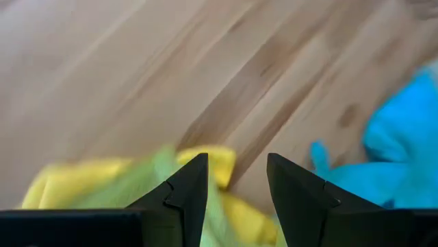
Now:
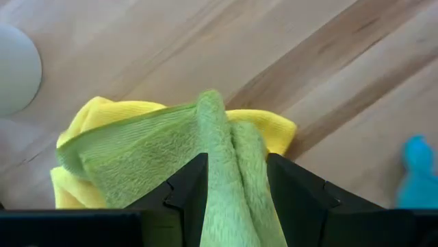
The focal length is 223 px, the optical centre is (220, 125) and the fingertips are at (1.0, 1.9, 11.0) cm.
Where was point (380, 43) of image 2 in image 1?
[280, 79]
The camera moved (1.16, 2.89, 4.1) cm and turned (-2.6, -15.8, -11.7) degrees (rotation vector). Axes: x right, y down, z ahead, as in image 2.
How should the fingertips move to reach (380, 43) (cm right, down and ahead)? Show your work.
Same point in image 1: (280, 79)
Lens distortion: small
Corrected for the turn = (280, 79) rotated by (2.6, 15.8, 11.7) degrees = (365, 83)
Disparity in y = 83 - 43 = 40 px
Pixels from centre = 83 - 125 = -42 px
Depth = (focal length · move down - pixels from centre · move ahead) / disparity = (223 · 2.89 - (-42) · 4.1) / 40 = (644.47 - (-172.2)) / 40 = 816.67 / 40 = 20.4 cm
Right of the camera ≈ 14.9 cm
Down from the camera ≈ -7.6 cm
From the fingertips = (right, down, depth) - fingertips = (14.9, -7.6, 20.4) - (1.0, 1.9, 11.0) = (13.9, -9.5, 9.4) cm
Between the fingers? no
